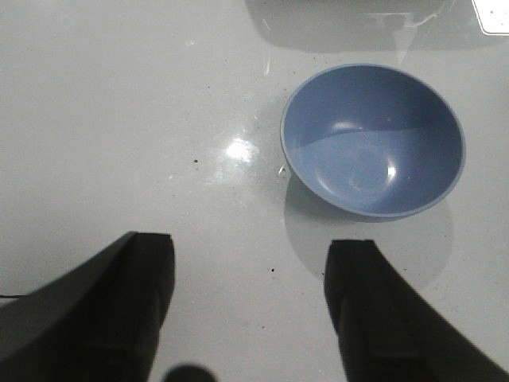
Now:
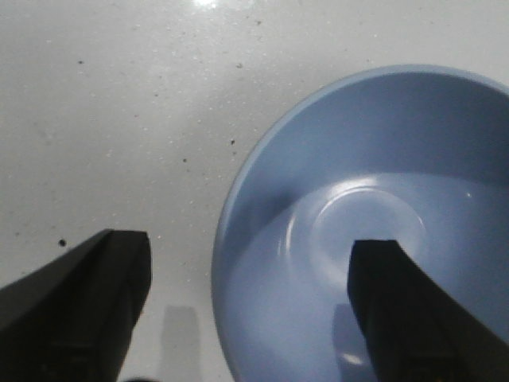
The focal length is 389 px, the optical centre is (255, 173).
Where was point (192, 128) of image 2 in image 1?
[262, 113]
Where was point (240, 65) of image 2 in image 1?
[286, 89]
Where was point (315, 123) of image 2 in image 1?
[322, 90]
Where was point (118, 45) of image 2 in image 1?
[228, 81]
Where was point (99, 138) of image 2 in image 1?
[216, 117]
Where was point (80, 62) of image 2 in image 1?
[210, 87]
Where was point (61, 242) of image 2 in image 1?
[195, 160]
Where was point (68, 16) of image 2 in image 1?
[205, 69]
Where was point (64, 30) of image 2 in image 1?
[203, 75]
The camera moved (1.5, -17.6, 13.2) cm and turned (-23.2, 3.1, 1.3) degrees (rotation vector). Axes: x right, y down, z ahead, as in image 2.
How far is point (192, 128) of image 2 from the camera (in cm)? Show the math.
In image 1: (262, 113)
Lens distortion: small
Corrected for the turn = (262, 113) rotated by (23.2, -3.1, -1.3) degrees = (236, -70)
Shift in y = -70 - 128 = -198 px
Pixels from centre = -70 - 173 = -243 px
Depth = (focal length * move down - pixels from centre * move ahead) / shift = (389 * (-17.6) - (-243) * 13.2) / (-198) = (-6846.4 - (-3207.6)) / (-198) = -3638.8 / (-198) = 18.4 cm
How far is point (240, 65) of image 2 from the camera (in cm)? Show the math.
In image 1: (286, 89)
Lens distortion: small
Corrected for the turn = (286, 89) rotated by (23.2, -3.1, -1.3) degrees = (264, -103)
Shift in y = -103 - 65 = -168 px
Pixels from centre = -103 - 173 = -276 px
Depth = (focal length * move down - pixels from centre * move ahead) / shift = (389 * (-17.6) - (-276) * 13.2) / (-168) = (-6846.4 - (-3643.2)) / (-168) = -3203.2 / (-168) = 19.1 cm
